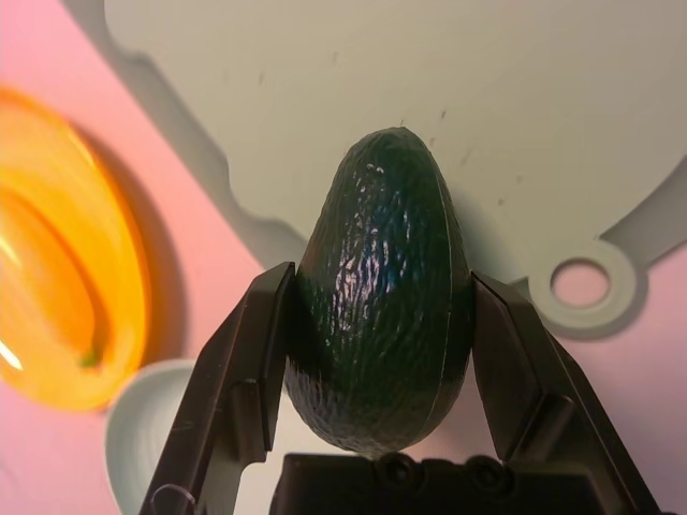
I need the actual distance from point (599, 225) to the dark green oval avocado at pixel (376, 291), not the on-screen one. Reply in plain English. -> About 3.8 inches.
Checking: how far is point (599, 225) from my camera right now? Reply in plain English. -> The depth is 5.8 inches.
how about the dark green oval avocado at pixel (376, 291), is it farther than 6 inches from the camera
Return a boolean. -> False
